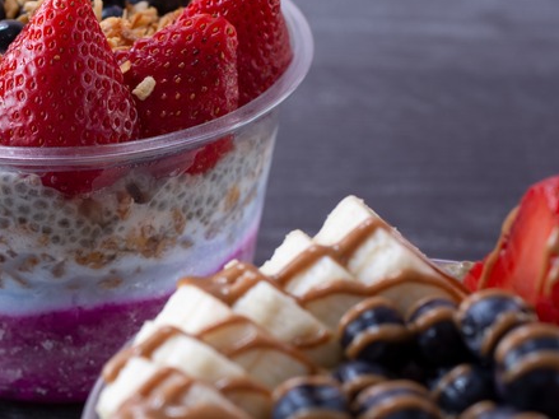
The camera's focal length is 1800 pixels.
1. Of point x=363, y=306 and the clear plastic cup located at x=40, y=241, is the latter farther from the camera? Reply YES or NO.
YES
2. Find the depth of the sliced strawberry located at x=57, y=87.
Maybe 39.1cm.
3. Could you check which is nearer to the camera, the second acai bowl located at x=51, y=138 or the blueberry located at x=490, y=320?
Looks like the blueberry.
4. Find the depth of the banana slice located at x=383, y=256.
The depth is 36.2cm.
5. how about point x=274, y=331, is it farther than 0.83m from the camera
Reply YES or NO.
NO
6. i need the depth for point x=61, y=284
It's about 41.2cm away.
